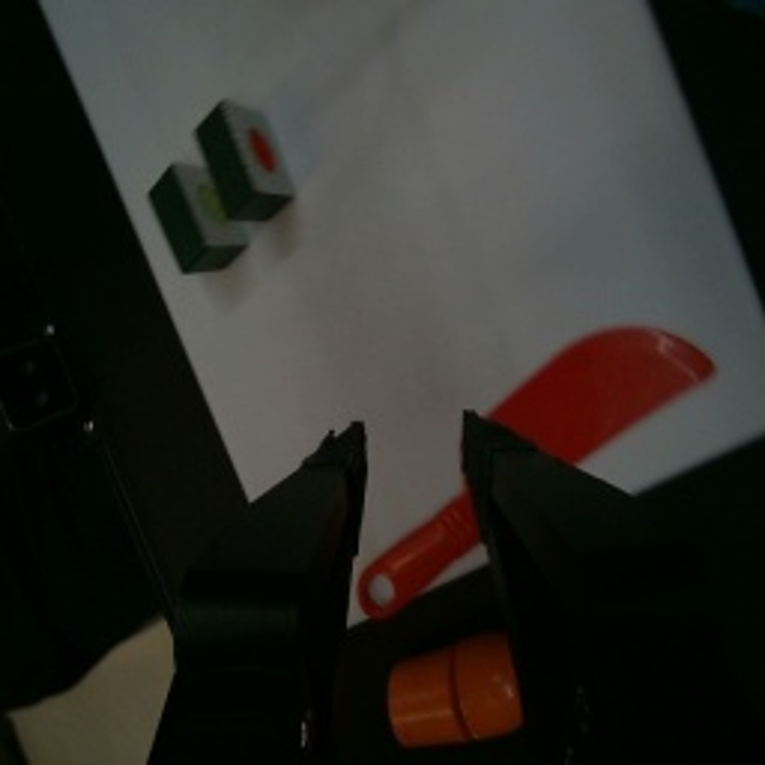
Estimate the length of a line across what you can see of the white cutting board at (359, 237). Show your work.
Physical span ≈ 28.0 cm
Edge pixels: (171, 309), (685, 114)
Span in the image = √((685 − 171)² + (309 − 114)²) = 550 px
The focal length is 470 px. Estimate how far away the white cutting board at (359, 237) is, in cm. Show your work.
Distance = focal length × physical span ÷ span in the image = 470 × 28.0 ÷ 550 = 23.9 cm
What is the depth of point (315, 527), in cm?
8.7
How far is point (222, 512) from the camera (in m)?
0.298
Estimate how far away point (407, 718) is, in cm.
26.8
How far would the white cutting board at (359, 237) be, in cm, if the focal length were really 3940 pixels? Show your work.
Distance = focal length × physical span ÷ span in the image = 3940 × 28.0 ÷ 550 = 200.6 cm
